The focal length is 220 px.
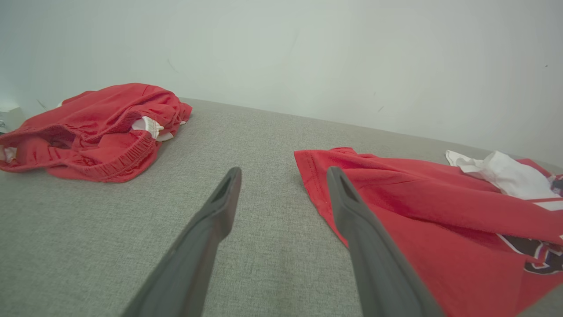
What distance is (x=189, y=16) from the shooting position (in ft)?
1.64

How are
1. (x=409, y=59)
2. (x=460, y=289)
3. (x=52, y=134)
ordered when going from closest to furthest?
(x=460, y=289)
(x=52, y=134)
(x=409, y=59)

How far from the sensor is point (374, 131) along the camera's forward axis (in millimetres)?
420

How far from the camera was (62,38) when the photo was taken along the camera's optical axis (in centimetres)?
53.7

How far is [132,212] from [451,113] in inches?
29.77

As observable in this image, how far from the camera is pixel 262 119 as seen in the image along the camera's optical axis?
38.7 centimetres

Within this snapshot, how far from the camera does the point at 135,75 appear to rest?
0.58 metres

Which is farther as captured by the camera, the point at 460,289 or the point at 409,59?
the point at 409,59

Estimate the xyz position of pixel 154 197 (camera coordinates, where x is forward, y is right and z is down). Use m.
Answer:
(0.210, -0.129, 0.029)

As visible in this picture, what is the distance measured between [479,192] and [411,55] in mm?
449

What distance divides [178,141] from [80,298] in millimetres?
201

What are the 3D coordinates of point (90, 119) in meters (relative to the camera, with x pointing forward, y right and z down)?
(0.267, -0.252, -0.064)

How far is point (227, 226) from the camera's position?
8.6 centimetres

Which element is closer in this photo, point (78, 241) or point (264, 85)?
point (78, 241)

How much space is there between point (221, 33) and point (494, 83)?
72.3cm

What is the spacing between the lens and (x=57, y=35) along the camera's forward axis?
1.747 ft

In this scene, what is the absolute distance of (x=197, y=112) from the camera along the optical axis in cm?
38.0

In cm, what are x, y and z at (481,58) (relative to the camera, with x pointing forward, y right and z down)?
(50.6, 50.1, -27.5)

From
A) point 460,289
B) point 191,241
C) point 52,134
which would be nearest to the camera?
point 191,241

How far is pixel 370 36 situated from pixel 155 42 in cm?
54.1

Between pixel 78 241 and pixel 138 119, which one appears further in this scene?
pixel 138 119

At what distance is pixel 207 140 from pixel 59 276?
0.20 meters

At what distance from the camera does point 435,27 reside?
0.48m
